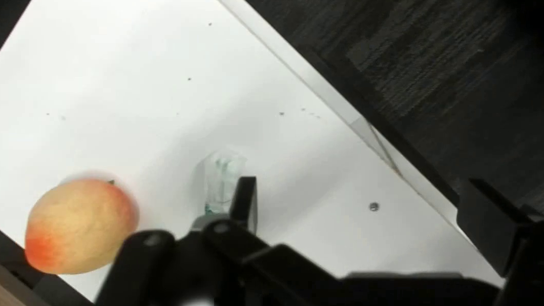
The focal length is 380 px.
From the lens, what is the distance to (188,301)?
11.5cm

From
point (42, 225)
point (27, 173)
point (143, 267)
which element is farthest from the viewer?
point (27, 173)

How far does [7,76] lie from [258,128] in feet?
0.677

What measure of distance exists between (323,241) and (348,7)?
84.5 centimetres

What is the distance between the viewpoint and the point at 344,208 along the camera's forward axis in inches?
11.90

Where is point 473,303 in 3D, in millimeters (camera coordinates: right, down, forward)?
(46, 35, 83)

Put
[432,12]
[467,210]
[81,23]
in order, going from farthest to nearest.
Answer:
[432,12]
[81,23]
[467,210]

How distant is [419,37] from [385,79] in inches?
5.37

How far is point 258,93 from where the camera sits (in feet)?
0.947

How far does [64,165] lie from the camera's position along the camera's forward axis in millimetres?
326

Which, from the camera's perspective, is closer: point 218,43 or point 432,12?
point 218,43

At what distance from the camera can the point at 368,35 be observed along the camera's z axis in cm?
101.2

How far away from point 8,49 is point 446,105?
3.281ft

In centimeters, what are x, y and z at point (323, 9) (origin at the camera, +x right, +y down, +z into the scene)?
(14.0, -38.2, 101.3)

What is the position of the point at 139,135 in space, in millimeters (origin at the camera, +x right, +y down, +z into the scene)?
(-107, -14, 310)

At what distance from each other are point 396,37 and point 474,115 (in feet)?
1.009

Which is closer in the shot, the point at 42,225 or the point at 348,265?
the point at 42,225

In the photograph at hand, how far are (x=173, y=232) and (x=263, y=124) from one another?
12.6 centimetres

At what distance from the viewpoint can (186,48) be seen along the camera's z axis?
0.288 meters

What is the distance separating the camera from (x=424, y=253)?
303mm

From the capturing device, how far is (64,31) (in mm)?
298

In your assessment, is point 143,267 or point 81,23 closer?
point 143,267

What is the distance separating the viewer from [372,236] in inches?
12.01
